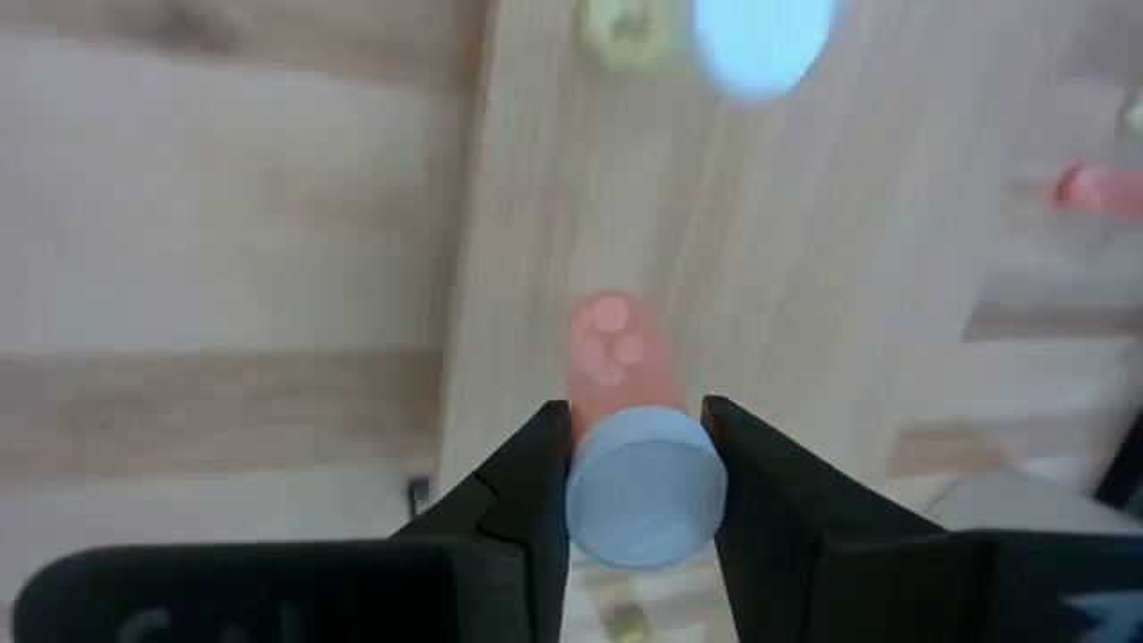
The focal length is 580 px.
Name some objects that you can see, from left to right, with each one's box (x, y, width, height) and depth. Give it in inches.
- white rounded object: [566, 407, 161, 163], 3.3 in
- pink plastic object: [568, 291, 118, 152], 4.3 in
- white rounded object: [693, 0, 143, 100], 3.4 in
- pink plastic object: [1055, 164, 88, 56], 10.4 in

